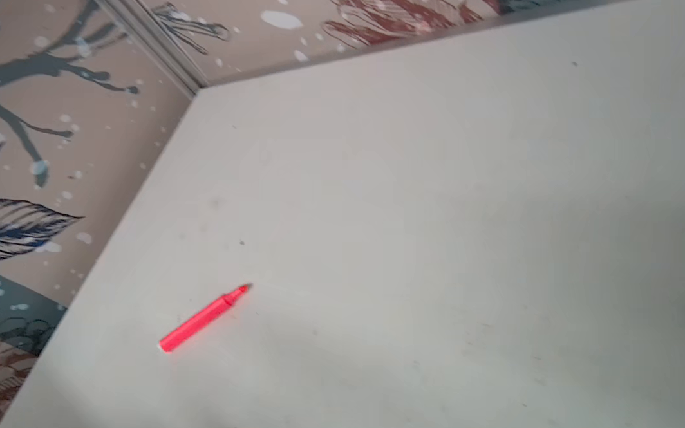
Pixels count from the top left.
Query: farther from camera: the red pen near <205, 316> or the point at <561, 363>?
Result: red pen near <205, 316>
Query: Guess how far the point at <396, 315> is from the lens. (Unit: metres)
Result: 0.343
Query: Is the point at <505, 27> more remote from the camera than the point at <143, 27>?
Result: no
